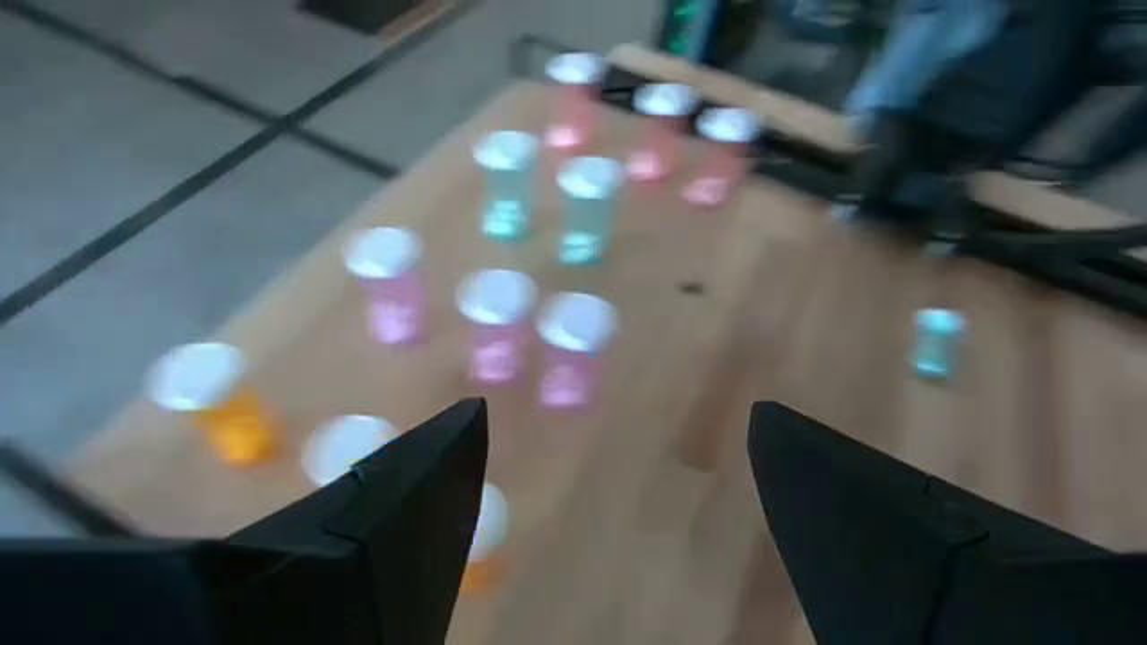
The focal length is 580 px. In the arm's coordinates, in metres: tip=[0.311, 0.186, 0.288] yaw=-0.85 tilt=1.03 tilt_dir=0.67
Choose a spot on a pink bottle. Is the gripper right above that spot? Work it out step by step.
Pink bottle: at (384, 249)
Going straight down, the gripper lands: below the image
Gap right in the image ≈ -0.090 m
Gap up in the image ≈ 0.137 m
Image right, in the arm's axes = (cos(yaw), sin(yaw)) = (cos(-0.85), sin(-0.85)) = (0.660, -0.751)
Image up, in the arm's axes = (-sin(yaw), cos(yaw)) = (0.751, 0.660)
Move = gap right × image right + gap up × image up = -0.090 × (0.660, -0.751) + 0.137 × (0.751, 0.660) = (0.043, 0.158) m
New position = tip + move = (0.311, 0.186) + (0.043, 0.158) = (0.354, 0.344) m
Length of the move = √(0.043² + 0.158²) = 0.164 m
Lined up (within 0.02 m)? 0.164 ≥ 0.02, so no
